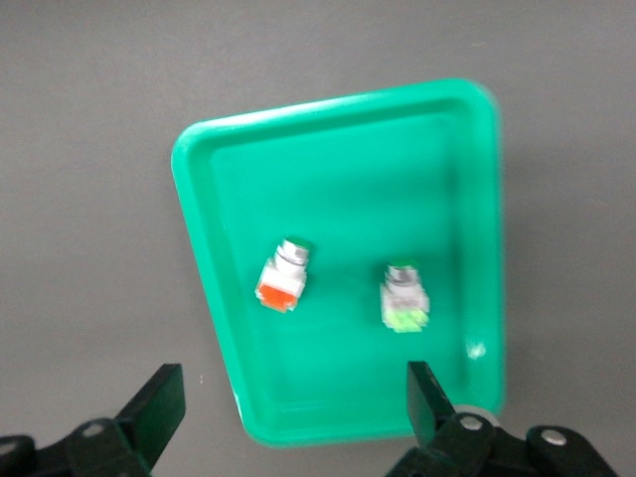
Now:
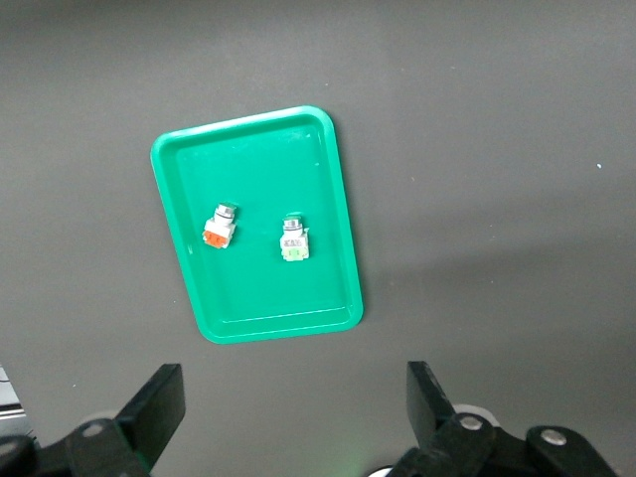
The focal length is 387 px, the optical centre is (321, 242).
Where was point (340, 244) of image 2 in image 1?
[477, 305]
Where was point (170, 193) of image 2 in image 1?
[203, 222]
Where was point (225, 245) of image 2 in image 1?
[291, 307]
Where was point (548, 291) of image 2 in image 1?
out of view
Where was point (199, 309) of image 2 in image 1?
[244, 399]
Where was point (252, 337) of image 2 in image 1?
[326, 437]
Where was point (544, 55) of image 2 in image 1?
out of view
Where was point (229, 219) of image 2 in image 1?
[300, 266]
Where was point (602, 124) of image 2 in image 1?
out of view
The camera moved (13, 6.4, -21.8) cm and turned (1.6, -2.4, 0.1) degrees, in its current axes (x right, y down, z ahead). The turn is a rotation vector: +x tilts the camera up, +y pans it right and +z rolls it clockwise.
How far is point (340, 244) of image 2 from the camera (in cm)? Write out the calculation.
Same point in image 1: (477, 305)
Lens distortion: small
Without the rotation = (477, 305) rotated by (-1.6, 2.4, -0.1) degrees = (497, 317)
Parallax in x = 497 - 340 = 157 px
Pixels from centre = 497 - 321 = 176 px
Depth = (focal length * move right - pixels from centre * move ahead) / parallax = (387 * 13 - 176 * (-21.8)) / 157 = (5031 - (-3836.8)) / 157 = 8867.8 / 157 = 56.5 cm
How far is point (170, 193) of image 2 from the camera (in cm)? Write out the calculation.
Same point in image 1: (203, 222)
Lens distortion: small
Without the rotation = (203, 222) rotated by (-1.6, 2.4, -0.1) degrees = (221, 233)
Parallax in x = 221 - 170 = 51 px
Pixels from centre = 221 - 321 = -100 px
Depth = (focal length * move right - pixels from centre * move ahead) / parallax = (387 * 13 - (-100) * (-21.8)) / 51 = (5031 - 2180) / 51 = 2851 / 51 = 55.9 cm
